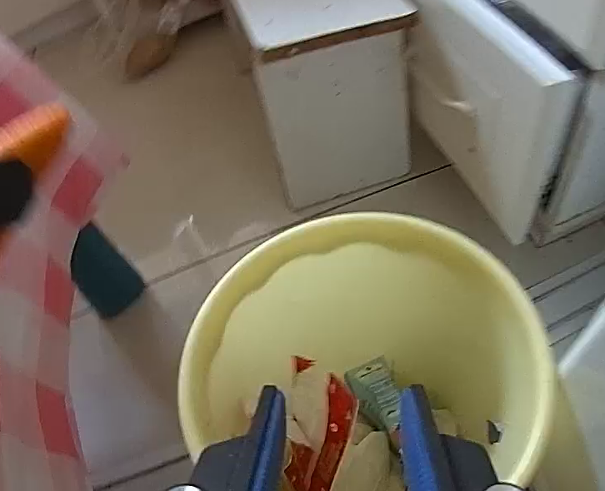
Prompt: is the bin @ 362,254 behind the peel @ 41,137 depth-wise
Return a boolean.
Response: true

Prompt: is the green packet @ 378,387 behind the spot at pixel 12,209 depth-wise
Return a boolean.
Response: true

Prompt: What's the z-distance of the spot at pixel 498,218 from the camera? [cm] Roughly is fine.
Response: 51 cm

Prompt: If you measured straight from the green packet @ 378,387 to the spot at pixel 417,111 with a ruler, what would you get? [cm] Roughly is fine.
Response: 34 cm

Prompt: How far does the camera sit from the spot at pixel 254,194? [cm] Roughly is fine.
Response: 70 cm

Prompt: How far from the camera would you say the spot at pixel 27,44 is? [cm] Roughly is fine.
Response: 105 cm

